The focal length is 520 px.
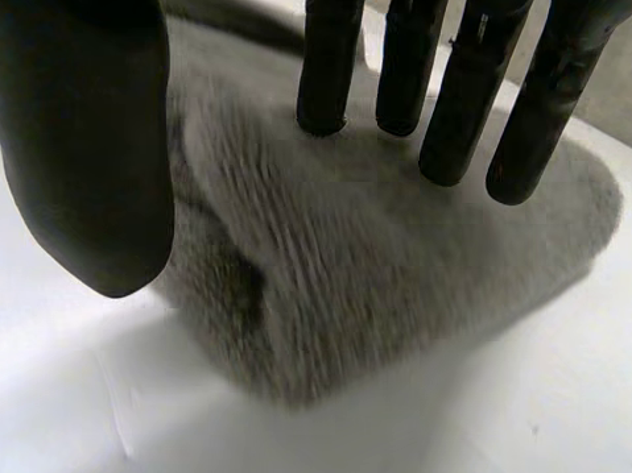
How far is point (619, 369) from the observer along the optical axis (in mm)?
195

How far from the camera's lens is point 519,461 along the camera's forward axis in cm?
14.5

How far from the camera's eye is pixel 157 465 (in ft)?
0.371

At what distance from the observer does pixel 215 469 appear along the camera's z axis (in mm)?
116

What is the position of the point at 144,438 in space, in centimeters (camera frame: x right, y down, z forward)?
(-3.8, 4.5, 11.7)

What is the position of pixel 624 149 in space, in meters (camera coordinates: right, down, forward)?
(0.337, -0.095, 0.554)

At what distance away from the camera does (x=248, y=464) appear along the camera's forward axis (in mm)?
119

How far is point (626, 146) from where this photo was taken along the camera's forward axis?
567 mm

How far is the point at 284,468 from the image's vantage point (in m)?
0.121

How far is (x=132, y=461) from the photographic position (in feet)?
0.368

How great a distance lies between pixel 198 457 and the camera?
116mm
